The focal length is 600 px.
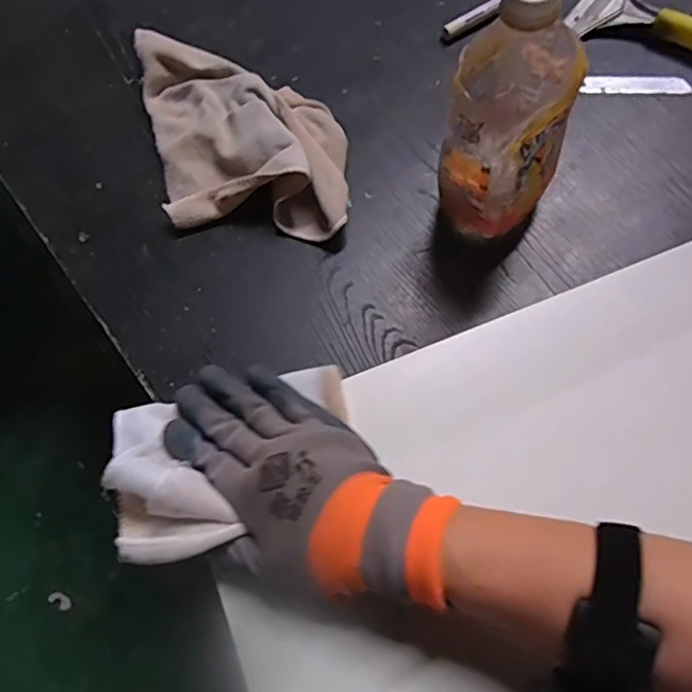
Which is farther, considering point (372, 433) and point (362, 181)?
point (362, 181)

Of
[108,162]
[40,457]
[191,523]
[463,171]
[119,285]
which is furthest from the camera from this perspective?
[40,457]

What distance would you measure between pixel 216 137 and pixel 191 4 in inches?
8.20

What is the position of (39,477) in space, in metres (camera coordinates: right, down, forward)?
(-0.660, 0.283, 1.288)

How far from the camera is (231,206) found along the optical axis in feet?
1.582

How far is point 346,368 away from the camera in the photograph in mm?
439

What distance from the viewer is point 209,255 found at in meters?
0.480

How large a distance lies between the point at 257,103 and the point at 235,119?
0.025 m

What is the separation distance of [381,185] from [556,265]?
0.154 meters

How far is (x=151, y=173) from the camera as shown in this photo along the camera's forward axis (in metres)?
0.514

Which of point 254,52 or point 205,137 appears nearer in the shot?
point 205,137

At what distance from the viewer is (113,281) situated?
475 millimetres

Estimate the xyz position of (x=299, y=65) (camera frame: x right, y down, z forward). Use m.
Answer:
(-0.044, -0.262, 0.559)

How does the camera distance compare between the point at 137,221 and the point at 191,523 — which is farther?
the point at 137,221

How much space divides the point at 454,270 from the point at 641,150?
7.59 inches

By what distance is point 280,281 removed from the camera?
0.470 metres

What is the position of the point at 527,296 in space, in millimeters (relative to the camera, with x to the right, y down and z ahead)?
(137, -38, 451)

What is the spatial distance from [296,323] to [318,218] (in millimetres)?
88

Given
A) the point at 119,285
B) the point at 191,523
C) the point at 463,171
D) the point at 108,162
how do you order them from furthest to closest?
the point at 108,162 > the point at 119,285 > the point at 463,171 > the point at 191,523

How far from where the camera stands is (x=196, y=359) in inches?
17.47

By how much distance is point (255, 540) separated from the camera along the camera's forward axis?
336 millimetres

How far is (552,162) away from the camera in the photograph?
0.436m

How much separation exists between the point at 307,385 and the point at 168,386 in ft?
0.370
